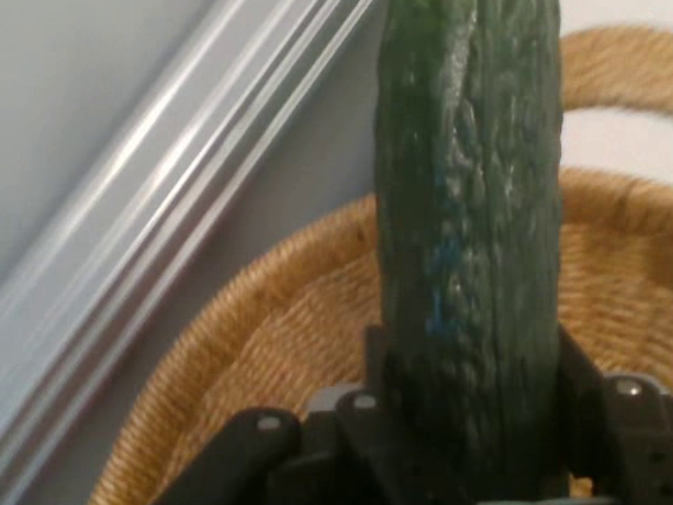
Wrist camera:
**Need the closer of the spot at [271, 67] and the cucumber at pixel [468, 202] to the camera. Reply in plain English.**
Closer: the cucumber at pixel [468, 202]

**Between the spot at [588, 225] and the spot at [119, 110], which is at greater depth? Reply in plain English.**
My answer is the spot at [119, 110].

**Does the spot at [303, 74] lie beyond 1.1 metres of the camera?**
No.

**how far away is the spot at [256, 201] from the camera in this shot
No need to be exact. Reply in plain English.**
Close to 0.54 metres.

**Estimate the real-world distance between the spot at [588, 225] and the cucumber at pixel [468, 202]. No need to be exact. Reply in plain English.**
Roughly 0.16 metres in a straight line.

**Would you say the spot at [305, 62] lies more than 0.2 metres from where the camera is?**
Yes.

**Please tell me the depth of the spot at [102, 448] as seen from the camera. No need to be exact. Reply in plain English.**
I'd estimate 0.53 metres.

